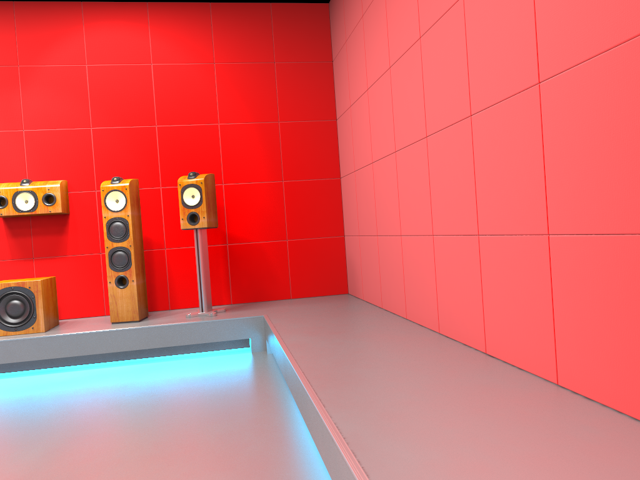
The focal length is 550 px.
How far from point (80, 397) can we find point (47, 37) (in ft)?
9.52

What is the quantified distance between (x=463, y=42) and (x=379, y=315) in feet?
5.88

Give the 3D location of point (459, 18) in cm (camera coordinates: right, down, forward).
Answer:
(59, -94, 235)

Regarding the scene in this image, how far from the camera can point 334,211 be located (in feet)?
15.6

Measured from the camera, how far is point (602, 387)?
1.62 metres

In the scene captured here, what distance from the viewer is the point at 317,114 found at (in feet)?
15.5

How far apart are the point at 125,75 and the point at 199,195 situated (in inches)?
50.8

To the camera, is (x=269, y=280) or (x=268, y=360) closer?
(x=268, y=360)

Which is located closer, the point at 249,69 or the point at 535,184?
the point at 535,184

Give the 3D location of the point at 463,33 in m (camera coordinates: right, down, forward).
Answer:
(0.60, -0.87, 2.33)

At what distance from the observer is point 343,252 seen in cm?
478

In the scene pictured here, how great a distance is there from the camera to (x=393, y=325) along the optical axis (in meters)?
3.15

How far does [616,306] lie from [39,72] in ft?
14.3

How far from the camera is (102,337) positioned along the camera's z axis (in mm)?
3675

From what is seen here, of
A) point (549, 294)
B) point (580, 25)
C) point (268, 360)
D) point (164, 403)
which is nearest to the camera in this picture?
point (580, 25)

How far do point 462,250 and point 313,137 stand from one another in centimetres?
252

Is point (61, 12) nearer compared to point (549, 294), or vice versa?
point (549, 294)

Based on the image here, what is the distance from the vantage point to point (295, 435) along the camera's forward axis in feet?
7.33

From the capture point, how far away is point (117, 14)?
14.5 ft

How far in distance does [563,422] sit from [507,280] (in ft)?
2.28

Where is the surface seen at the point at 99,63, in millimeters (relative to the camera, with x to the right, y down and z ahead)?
(-1757, -1404, 4408)

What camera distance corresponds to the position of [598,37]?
60.3 inches

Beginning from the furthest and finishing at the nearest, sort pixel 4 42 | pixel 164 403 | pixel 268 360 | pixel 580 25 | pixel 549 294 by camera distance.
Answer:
pixel 4 42 → pixel 268 360 → pixel 164 403 → pixel 549 294 → pixel 580 25
